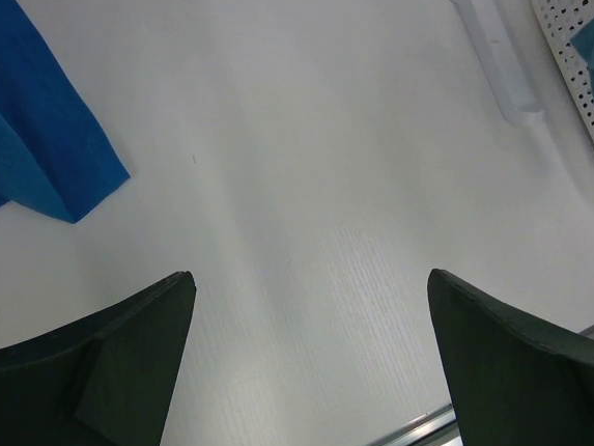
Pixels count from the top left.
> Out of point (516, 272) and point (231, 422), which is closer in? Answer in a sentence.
The nearer one is point (231, 422).
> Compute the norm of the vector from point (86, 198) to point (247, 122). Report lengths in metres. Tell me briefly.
Close to 0.146 metres.
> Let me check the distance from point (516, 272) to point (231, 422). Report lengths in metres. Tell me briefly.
About 0.303 metres.
